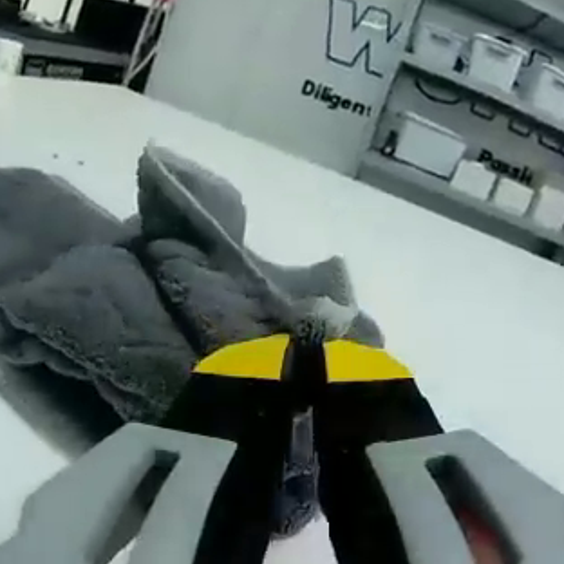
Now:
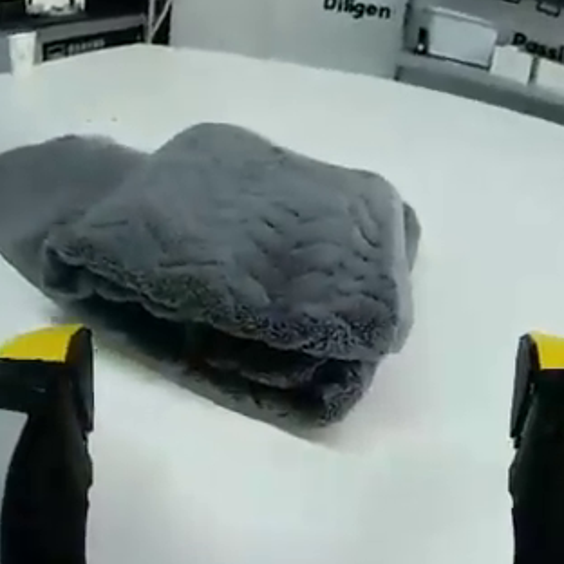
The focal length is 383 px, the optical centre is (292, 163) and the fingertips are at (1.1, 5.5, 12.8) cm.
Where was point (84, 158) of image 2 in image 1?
[44, 201]
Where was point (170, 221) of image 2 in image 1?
[139, 297]
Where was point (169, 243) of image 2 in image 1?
[135, 319]
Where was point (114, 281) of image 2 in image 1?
[69, 356]
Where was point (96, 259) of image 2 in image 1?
[50, 329]
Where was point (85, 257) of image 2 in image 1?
[38, 326]
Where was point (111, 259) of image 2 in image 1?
[67, 332]
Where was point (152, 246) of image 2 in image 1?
[116, 322]
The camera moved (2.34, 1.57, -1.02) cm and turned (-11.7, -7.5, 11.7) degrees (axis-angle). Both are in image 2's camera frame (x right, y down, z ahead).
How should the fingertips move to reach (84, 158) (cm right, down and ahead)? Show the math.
Match in image 1: (44, 201)
Lens distortion: too large to triangulate
Depth by eye ~ 30.0 cm
Right of the camera ~ -18.2 cm
Down from the camera ~ -0.5 cm
From the fingertips = (right, down, depth) - fingertips = (-18.2, -0.5, 30.0) - (1.1, 5.5, 12.8) = (-19.3, -6.0, 17.2) cm
Would closing now pinch that exact spot? no
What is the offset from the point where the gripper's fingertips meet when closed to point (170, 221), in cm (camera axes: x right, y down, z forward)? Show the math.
Match in image 1: (139, 297)
Lens distortion: too large to triangulate
Depth by eye ~ 17.3 cm
Right of the camera ~ -5.7 cm
Down from the camera ~ 2.7 cm
From the fingertips = (right, down, depth) - fingertips = (-5.7, 2.7, 17.3) - (1.1, 5.5, 12.8) = (-6.8, -2.8, 4.5) cm
Would closing now pinch that exact spot? no
